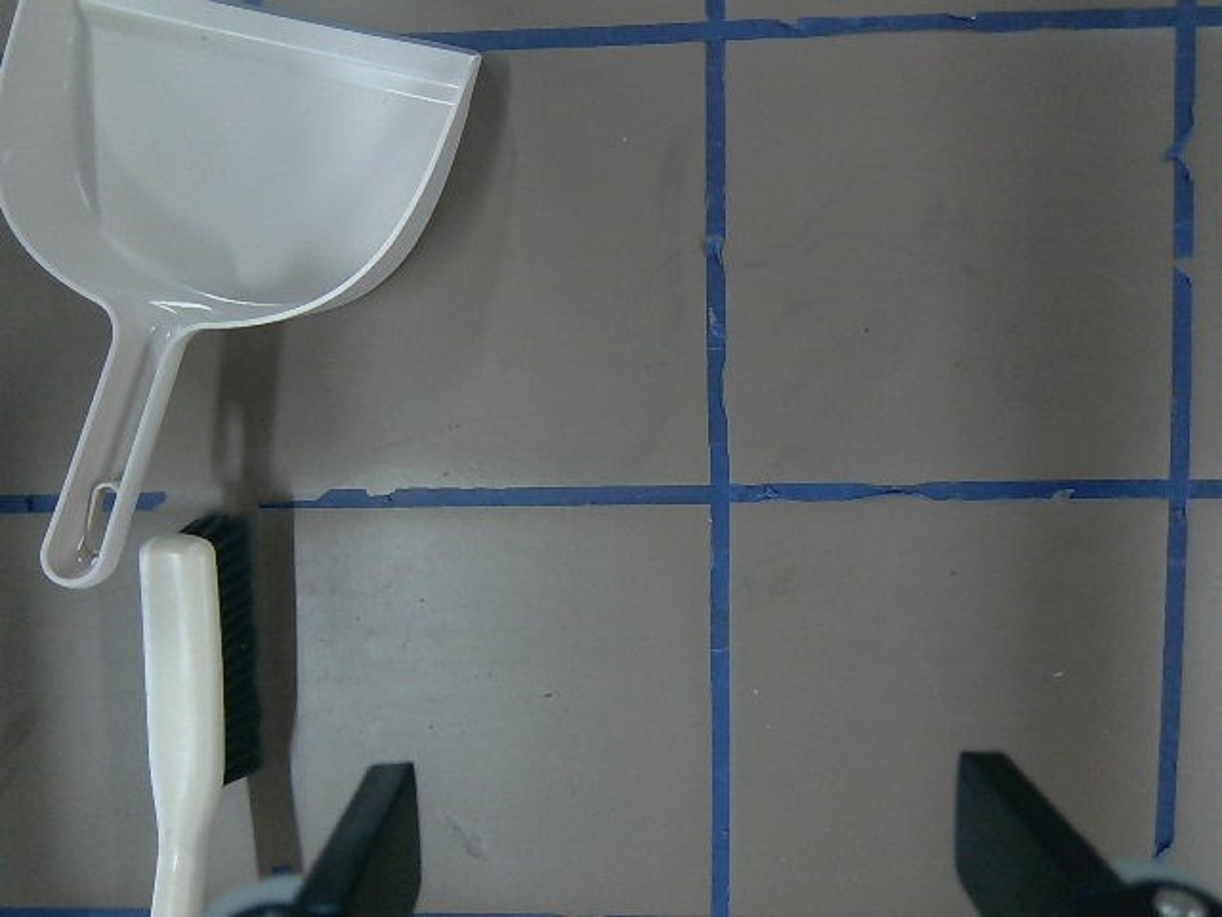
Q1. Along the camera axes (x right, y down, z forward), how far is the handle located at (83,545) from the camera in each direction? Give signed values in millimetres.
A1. (-242, 40, 404)

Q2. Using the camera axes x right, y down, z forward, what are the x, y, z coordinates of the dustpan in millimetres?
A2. (-209, -154, 467)

